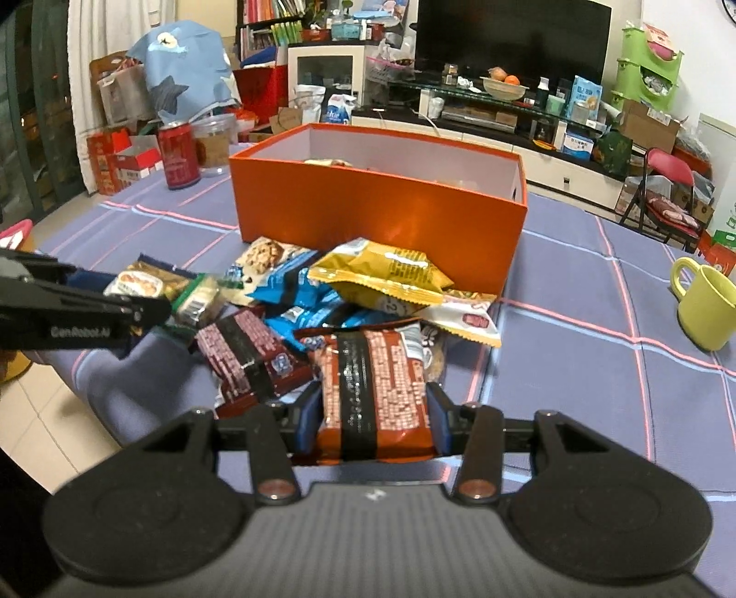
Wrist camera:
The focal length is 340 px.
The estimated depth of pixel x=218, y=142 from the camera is 50 centimetres.
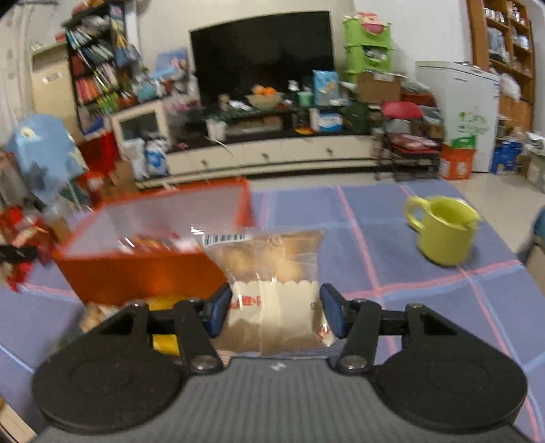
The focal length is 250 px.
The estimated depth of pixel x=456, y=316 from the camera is 24 centimetres.
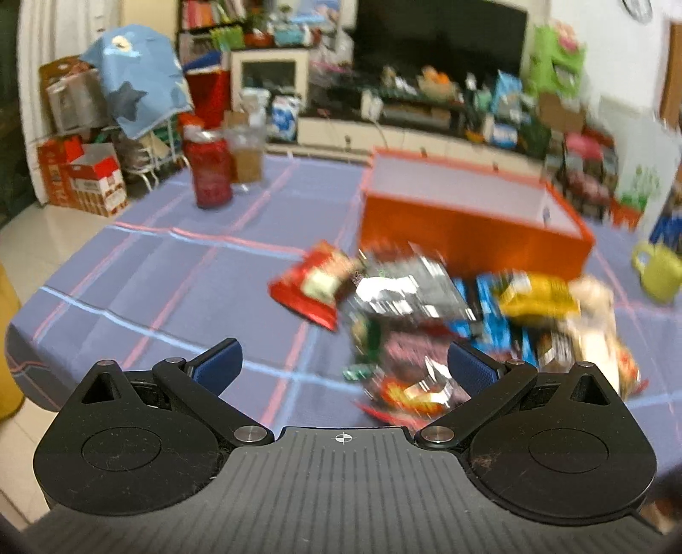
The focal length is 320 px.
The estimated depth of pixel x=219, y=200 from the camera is 46 centimetres.
